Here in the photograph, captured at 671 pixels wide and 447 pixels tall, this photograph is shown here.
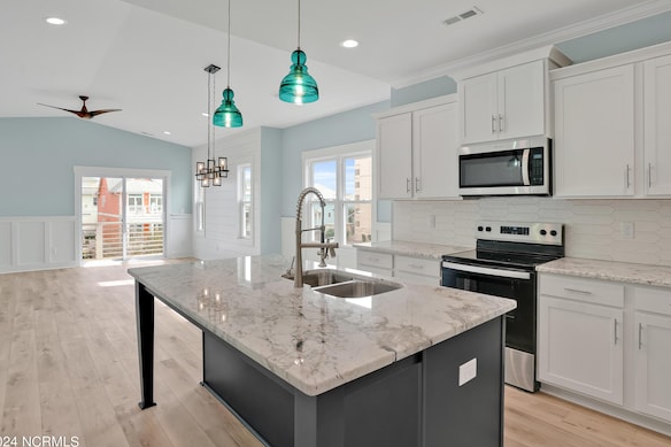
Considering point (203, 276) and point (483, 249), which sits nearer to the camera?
point (203, 276)

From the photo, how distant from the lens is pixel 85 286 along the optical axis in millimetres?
6423

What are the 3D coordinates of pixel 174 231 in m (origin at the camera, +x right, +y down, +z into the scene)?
(-3.97, 0.20, 9.71)

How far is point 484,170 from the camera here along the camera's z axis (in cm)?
313

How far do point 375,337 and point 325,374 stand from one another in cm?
30

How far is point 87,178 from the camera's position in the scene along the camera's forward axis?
857 cm

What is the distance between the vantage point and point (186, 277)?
2.21 m

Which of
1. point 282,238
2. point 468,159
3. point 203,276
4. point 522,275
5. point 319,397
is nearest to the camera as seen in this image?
point 319,397

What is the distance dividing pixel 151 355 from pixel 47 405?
2.63 feet

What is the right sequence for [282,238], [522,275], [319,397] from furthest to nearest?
[282,238]
[522,275]
[319,397]

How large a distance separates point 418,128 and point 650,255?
2054mm

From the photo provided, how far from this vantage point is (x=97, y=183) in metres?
8.75

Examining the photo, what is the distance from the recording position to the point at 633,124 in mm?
2432

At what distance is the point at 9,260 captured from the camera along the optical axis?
7.69 m

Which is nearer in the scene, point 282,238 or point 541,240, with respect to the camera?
point 541,240

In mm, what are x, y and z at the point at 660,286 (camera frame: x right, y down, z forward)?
(1805, 351, 2141)

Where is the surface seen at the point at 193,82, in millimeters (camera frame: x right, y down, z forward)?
(-1929, -1925, 5343)

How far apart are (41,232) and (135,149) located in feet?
8.30

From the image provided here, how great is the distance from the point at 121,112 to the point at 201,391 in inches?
247

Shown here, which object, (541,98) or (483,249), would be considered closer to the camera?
(541,98)

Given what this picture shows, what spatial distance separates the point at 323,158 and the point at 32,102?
506cm

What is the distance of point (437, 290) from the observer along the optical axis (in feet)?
6.25

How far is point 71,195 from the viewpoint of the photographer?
8291 millimetres
